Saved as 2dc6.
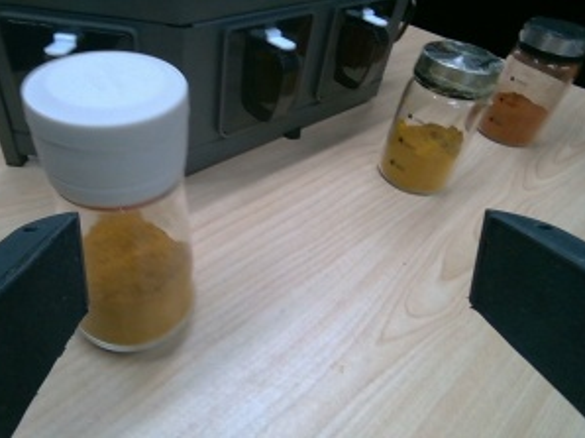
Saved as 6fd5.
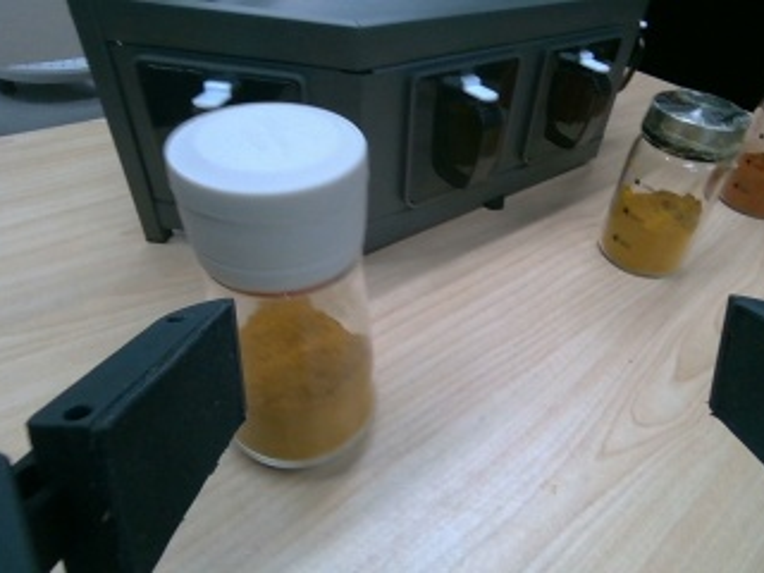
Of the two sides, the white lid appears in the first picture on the left.
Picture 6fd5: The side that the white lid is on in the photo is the left.
